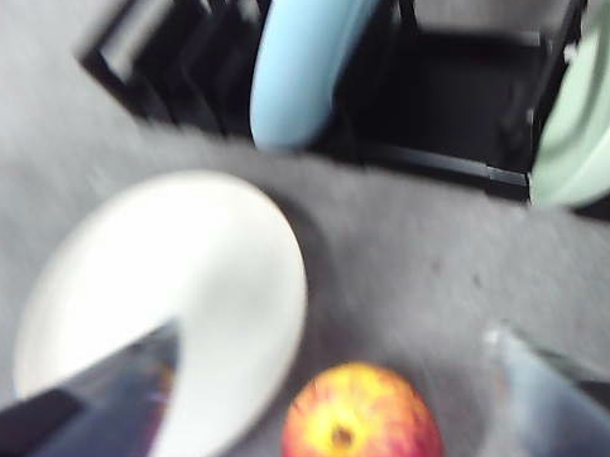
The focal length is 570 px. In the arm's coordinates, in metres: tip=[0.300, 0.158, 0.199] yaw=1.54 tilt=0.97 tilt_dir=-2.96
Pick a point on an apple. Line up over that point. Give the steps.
Apple: pixel (363, 432)
Where the gripper would land: (421, 447)
Offset right in the image ~ -0.023 m
Offset up in the image ~ 0.005 m
Image right, in the arm's axes = (cos(yaw), sin(yaw)) = (cos(1.54), sin(1.54)) = (0.031, 1.000)
Image up, in the arm's axes = (-sin(yaw), cos(yaw)) = (-1.000, 0.031)
Move = offset right * image right + offset up * image up = -0.023 * (0.031, 1.000) + 0.005 * (-1.000, 0.031) = (-0.006, -0.023) m
New position = tip + move = (0.300, 0.158) + (-0.006, -0.023) = (0.294, 0.135) m
Distance to move = sqrt((-0.006)**2 + (-0.023)**2) = 0.024 m
Lined up already (within 0.02 m)? 0.024 >= 0.02, so no
